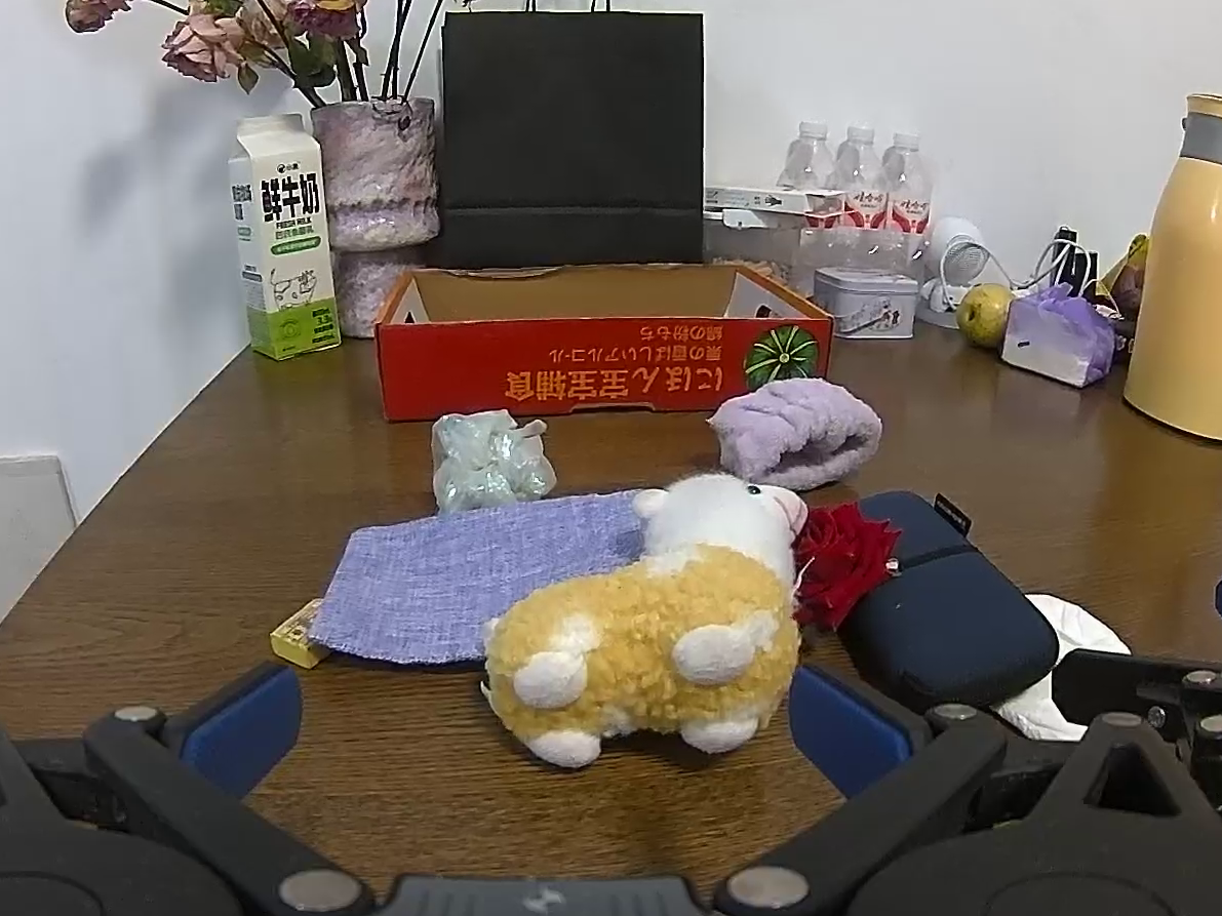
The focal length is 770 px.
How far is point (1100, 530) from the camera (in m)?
0.38
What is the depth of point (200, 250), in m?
0.80
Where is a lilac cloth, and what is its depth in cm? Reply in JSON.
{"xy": [469, 581], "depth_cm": 32.7}
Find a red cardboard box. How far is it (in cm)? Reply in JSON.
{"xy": [602, 370], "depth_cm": 52.4}
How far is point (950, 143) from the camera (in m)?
0.79
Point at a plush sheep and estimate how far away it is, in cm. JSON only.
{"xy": [654, 627], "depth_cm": 22.6}
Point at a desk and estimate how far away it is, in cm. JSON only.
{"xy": [141, 534], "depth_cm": 39.3}
